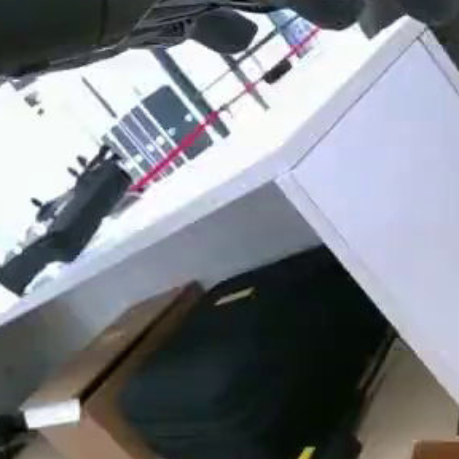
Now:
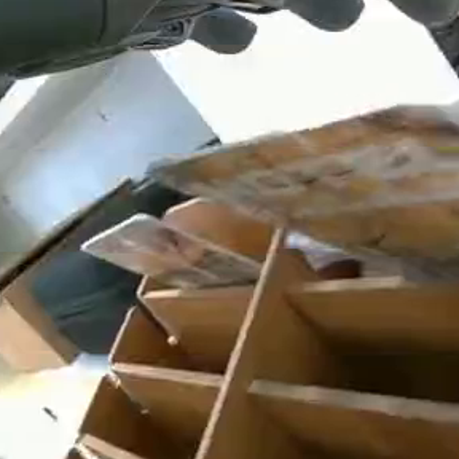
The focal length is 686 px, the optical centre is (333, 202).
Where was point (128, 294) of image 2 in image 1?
[249, 423]
